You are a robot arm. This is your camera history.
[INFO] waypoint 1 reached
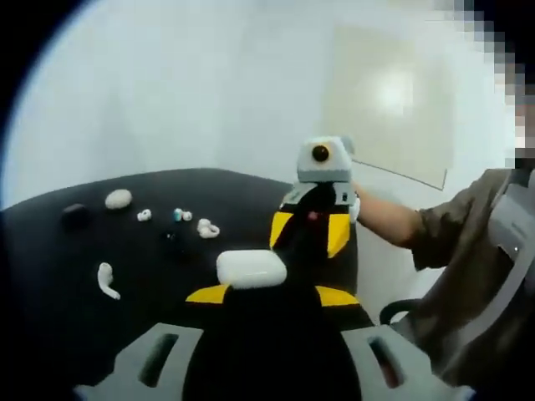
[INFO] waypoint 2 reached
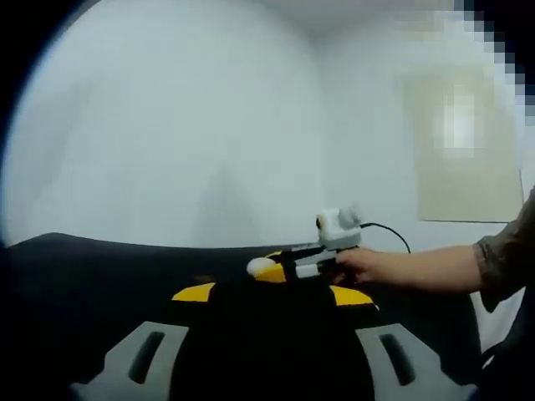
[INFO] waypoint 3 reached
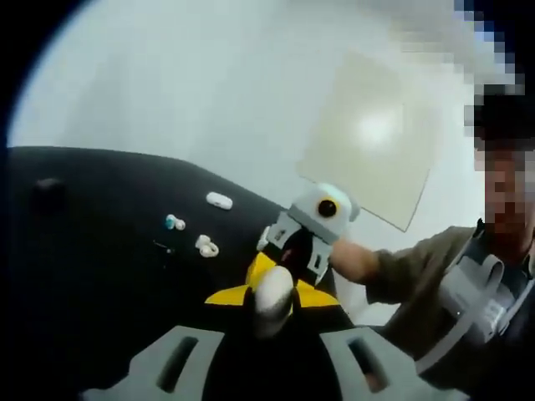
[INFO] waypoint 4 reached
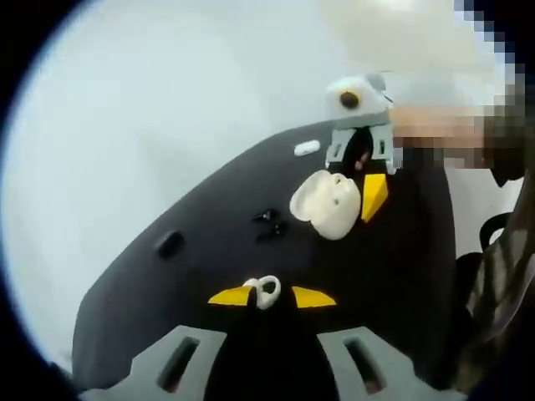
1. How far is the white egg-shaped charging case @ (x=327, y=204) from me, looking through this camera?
I'd say 14.5 cm.
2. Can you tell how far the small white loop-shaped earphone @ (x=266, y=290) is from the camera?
The small white loop-shaped earphone @ (x=266, y=290) sits about 12.6 cm away.
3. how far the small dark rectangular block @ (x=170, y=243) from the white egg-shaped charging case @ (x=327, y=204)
Close to 25.7 cm.
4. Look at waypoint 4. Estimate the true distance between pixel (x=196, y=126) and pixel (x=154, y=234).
Close to 41.8 cm.
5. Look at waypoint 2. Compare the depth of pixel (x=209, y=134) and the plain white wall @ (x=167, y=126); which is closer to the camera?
Should be the plain white wall @ (x=167, y=126).
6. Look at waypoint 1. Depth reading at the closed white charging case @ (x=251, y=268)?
Close to 12.3 cm.
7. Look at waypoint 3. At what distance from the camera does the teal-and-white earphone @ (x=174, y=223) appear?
Roughly 20.0 cm.
